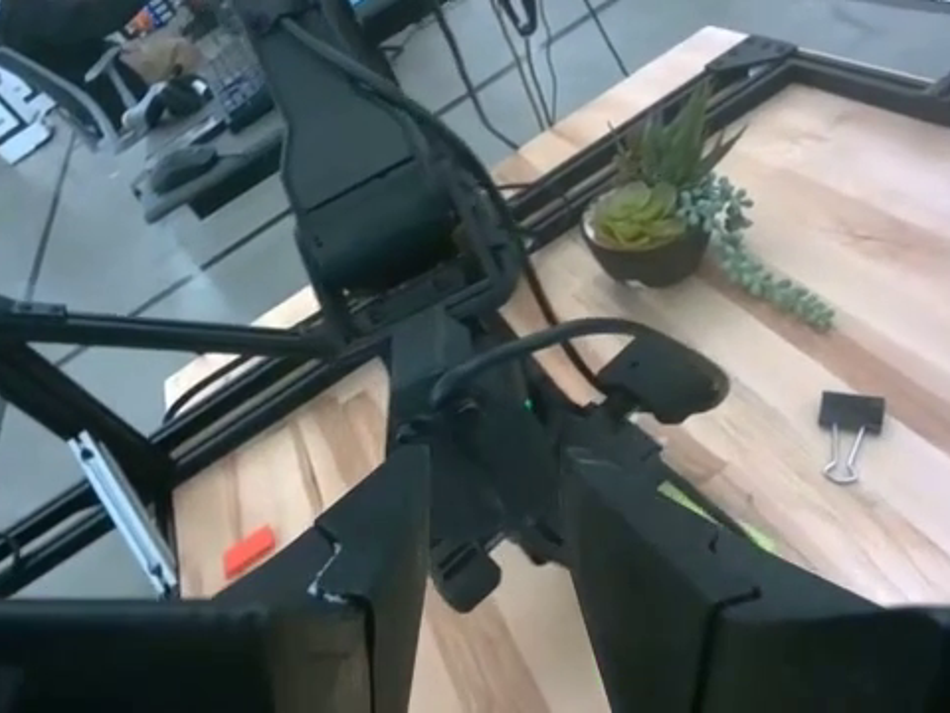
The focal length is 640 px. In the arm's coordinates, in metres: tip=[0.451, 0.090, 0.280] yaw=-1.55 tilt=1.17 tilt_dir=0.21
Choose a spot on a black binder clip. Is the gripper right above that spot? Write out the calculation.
Black binder clip: pixel (854, 412)
Spot straight below the gripper: below the picture
Gap right in the picture ≈ 0.139 m
Gap up in the picture ≈ 0.183 m
Picture right, in the arm's axes = (cos(yaw), sin(yaw)) = (cos(-1.55), sin(-1.55)) = (0.021, -1.000)
Picture up, in the arm's axes = (-sin(yaw), cos(yaw)) = (1.000, 0.021)
Move = gap right × picture right + gap up × picture up = 0.139 × (0.021, -1.000) + 0.183 × (1.000, 0.021) = (0.186, -0.135) m
New position = tip + move = (0.451, 0.090) + (0.186, -0.135) = (0.637, -0.045) m
Length of the move = √(0.186² + (-0.135)²) = 0.230 m
Lined up (within 0.02 m)? 0.230 ≥ 0.02, so no
